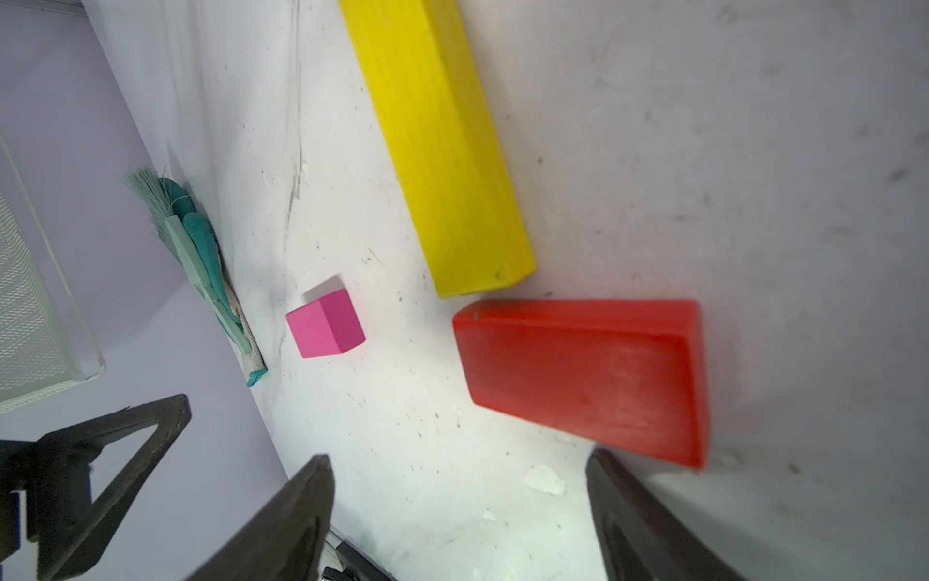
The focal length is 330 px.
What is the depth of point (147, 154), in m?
0.456
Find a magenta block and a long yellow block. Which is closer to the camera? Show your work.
Magenta block: at (324, 323), depth ≈ 16.3 cm
Long yellow block: at (408, 35), depth ≈ 7.9 cm
Depths: 7.9 < 16.3
Closer: long yellow block
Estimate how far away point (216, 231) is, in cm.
31.9
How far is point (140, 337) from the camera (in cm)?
43.5
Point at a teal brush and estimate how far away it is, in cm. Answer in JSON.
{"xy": [143, 182], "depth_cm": 31.7}
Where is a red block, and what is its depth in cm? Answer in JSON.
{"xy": [591, 368], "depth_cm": 7.2}
